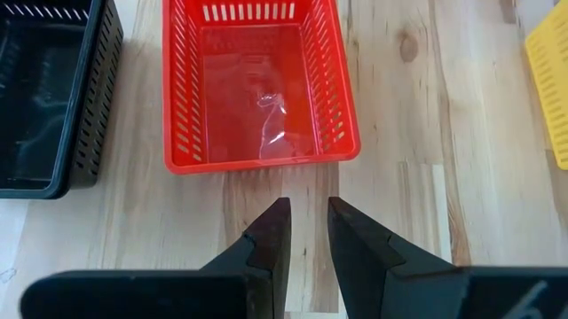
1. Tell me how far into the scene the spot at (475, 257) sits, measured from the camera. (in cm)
21.7 cm
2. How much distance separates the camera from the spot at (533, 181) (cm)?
23.6 cm
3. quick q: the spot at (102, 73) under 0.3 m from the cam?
yes
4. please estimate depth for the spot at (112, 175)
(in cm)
21.0 cm
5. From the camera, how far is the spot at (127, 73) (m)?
0.231 m
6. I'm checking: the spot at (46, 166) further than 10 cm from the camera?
yes
